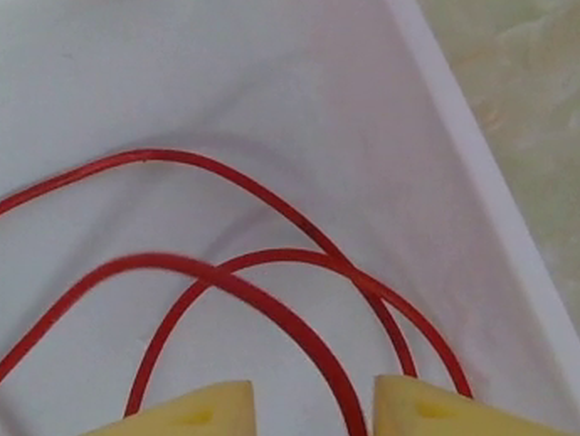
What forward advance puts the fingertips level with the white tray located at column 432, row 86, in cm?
4.6 centimetres.
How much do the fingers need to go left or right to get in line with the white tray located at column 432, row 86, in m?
0.022 metres right.
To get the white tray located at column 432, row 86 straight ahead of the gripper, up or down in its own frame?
Up.
